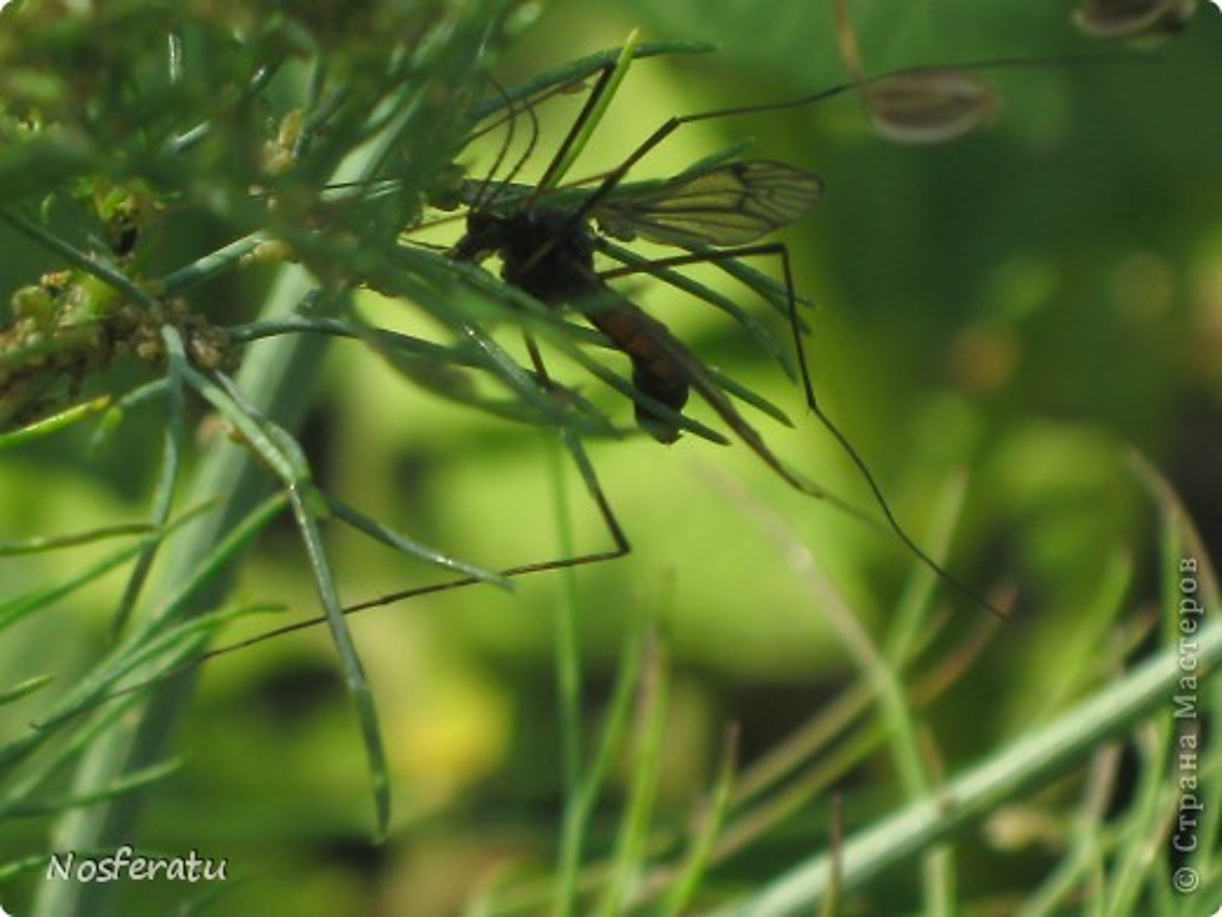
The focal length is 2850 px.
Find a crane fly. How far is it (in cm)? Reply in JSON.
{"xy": [703, 231], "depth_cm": 16.2}
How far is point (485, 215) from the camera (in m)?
0.151
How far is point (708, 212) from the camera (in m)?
0.162
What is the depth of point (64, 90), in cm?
12.0
